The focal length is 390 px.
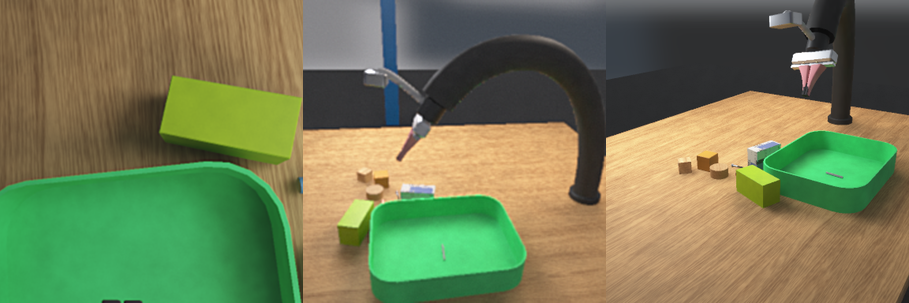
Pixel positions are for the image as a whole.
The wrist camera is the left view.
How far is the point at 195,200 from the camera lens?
359 millimetres

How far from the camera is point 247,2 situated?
379 mm

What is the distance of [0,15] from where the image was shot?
0.412 m

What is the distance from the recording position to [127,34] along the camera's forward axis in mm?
391

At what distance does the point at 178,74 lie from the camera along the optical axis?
0.379 meters

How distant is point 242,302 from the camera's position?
13.54 inches

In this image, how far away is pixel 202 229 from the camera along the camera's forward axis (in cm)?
35.6

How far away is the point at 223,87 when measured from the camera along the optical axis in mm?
315
